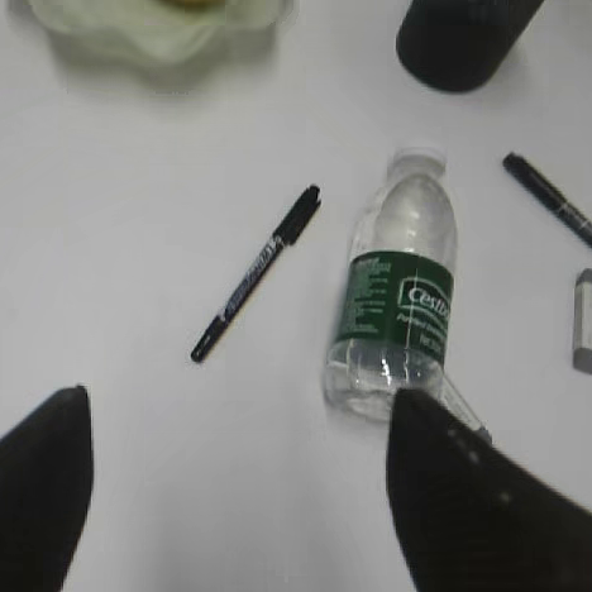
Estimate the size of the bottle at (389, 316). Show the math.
Physical size ≈ 16.8 cm
Opposite edges: (379, 418), (407, 147)
Size in pixels = √((407 − 379)² + (418 − 147)²) = 272 px
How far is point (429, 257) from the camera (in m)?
0.341
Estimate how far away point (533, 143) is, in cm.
45.4
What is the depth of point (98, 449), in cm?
33.6
